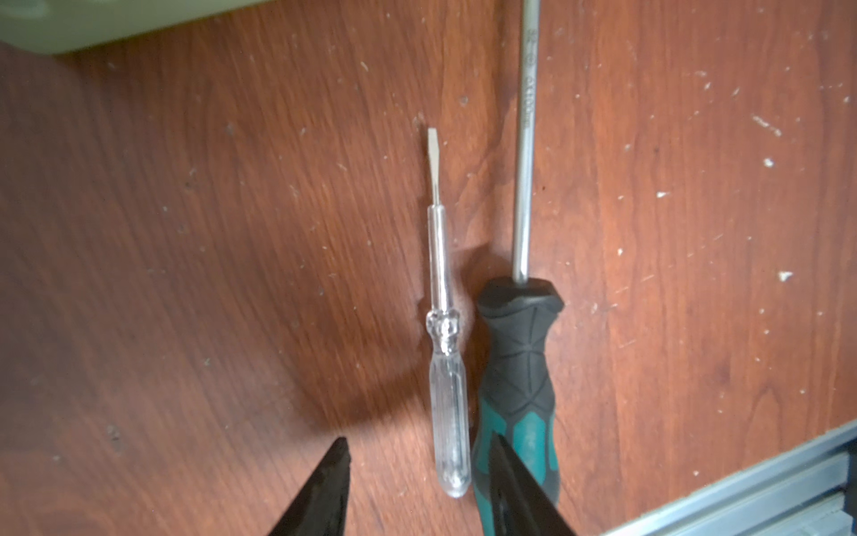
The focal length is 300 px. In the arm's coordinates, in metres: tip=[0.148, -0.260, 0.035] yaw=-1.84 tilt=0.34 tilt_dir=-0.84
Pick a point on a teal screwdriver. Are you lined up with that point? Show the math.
Teal screwdriver: pixel (518, 370)
Going straight down, the gripper lands at: (406, 400)
Gap right in the picture ≈ 0.037 m
Gap up in the picture ≈ 0.017 m
Picture right, in the arm's axes = (cos(yaw), sin(yaw)) = (cos(-1.84), sin(-1.84)) = (-0.266, -0.964)
Picture up, in the arm's axes = (-sin(yaw), cos(yaw)) = (0.964, -0.266)
Move = gap right × picture right + gap up × picture up = 0.037 × (-0.266, -0.964) + 0.017 × (0.964, -0.266) = (0.007, -0.040) m
Target = tip + move = (0.148, -0.260) + (0.007, -0.040) = (0.155, -0.300) m
Distance to move = √(0.007² + (-0.040)²) = 0.041 m
Lined up (within 0.02 m)? 0.041 ≥ 0.02, so no
